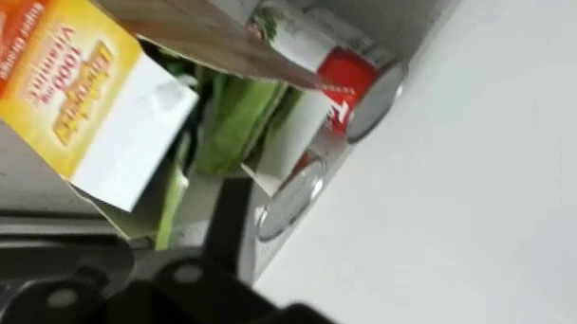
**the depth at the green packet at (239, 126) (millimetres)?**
345 mm

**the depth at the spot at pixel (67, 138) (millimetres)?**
280 mm

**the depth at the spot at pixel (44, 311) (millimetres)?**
105 mm

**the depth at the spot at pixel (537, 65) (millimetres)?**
543 mm

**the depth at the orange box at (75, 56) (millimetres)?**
276 mm

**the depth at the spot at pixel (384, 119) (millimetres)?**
584 mm

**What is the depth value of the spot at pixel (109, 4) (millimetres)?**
276 mm

